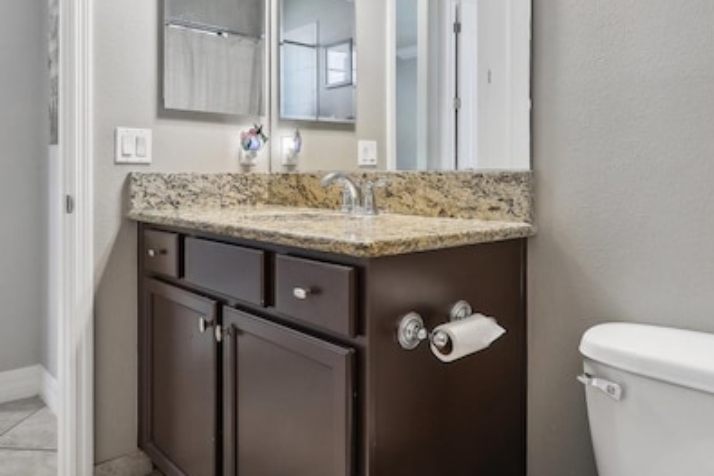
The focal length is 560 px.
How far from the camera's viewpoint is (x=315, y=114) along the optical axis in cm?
203

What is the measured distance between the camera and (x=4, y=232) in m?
2.49

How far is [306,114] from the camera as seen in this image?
2054mm

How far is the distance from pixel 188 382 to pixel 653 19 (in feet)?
4.79

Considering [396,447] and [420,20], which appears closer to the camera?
[396,447]

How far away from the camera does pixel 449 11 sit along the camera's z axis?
4.99 feet

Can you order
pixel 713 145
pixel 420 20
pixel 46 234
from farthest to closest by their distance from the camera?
pixel 46 234, pixel 420 20, pixel 713 145

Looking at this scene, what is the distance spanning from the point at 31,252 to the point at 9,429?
746 mm

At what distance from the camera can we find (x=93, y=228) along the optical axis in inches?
68.1

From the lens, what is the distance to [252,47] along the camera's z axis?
6.71 feet

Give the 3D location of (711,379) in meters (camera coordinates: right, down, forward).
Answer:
(0.57, 0.22, 0.92)

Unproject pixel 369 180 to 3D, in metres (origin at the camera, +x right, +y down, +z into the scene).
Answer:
(0.04, -0.19, 1.79)

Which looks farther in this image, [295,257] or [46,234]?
[46,234]

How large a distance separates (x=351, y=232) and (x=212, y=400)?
0.64 meters

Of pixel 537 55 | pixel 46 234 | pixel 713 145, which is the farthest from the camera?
pixel 46 234

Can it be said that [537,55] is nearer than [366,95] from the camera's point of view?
Yes

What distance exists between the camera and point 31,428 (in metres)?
2.29

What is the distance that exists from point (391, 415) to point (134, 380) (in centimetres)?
112

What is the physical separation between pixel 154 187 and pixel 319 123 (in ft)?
2.00

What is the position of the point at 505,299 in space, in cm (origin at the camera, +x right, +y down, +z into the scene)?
(35, 14, 135)

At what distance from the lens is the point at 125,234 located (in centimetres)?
181

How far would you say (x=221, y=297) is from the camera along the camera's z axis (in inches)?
57.7

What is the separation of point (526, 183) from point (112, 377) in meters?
1.40
